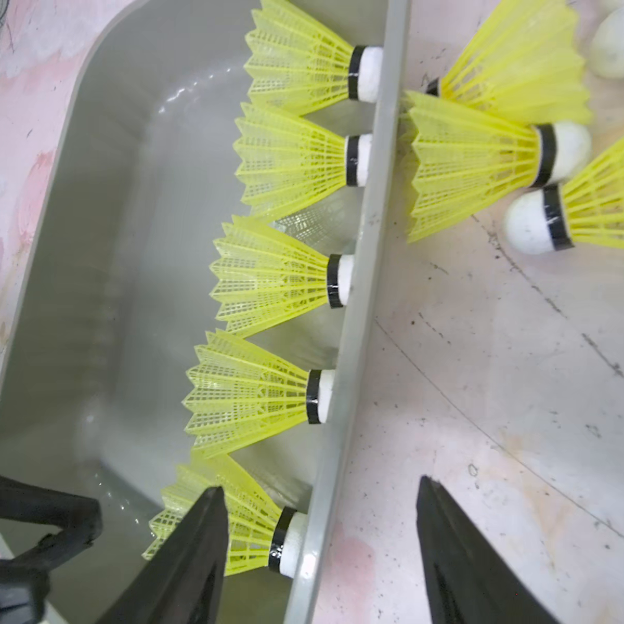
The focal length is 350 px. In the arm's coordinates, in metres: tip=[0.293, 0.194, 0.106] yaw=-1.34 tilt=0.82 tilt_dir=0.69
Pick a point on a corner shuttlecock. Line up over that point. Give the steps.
Corner shuttlecock: pixel (266, 527)
Going straight down, the gripper lands at: (399, 457)
Error right in the image ≈ -0.062 m
Error up in the image ≈ -0.031 m
Image right, in the arm's axes = (cos(yaw), sin(yaw)) = (cos(-1.34), sin(-1.34)) = (0.229, -0.973)
Image up, in the arm's axes = (-sin(yaw), cos(yaw)) = (0.973, 0.229)
Move = error right × image right + error up × image up = -0.062 × (0.229, -0.973) + (-0.031) × (0.973, 0.229) = (-0.044, 0.053) m
Goal = tip + move = (0.293, 0.194) + (-0.044, 0.053) = (0.249, 0.247) m
Distance to move = √((-0.044)² + 0.053²) = 0.069 m
Lined up to begin with (within 0.02 m)? 0.069 ≥ 0.02, so no
